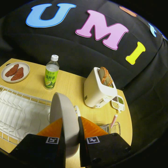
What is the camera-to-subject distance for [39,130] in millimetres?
203

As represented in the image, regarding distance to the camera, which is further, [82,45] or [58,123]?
[82,45]

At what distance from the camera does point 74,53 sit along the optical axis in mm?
519

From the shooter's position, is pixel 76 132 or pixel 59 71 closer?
pixel 76 132

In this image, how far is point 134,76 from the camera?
790 millimetres

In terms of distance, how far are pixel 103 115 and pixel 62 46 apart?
58.5 cm

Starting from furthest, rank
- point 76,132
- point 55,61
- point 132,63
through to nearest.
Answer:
point 132,63 > point 55,61 > point 76,132

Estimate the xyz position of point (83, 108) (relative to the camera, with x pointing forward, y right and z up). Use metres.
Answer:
(0.396, 0.000, -0.151)

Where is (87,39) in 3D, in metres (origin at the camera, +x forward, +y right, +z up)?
(0.436, 0.039, 0.351)

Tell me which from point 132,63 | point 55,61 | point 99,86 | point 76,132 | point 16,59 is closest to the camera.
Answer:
point 76,132

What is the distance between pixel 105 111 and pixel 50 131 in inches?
16.84

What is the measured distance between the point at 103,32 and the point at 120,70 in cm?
43.8

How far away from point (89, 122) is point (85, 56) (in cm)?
53.4

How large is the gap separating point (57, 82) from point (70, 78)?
0.104 meters

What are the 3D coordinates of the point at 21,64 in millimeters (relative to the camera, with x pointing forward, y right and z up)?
(393, -435, 168)

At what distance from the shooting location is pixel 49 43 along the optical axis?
0.420 m

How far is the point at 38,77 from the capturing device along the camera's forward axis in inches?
16.10

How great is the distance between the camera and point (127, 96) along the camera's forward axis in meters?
0.933

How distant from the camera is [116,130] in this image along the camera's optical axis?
0.368 meters

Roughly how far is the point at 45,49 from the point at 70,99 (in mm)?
442

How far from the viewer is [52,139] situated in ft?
0.181

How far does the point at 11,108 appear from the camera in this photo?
0.203 metres

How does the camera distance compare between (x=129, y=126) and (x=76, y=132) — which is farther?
(x=129, y=126)
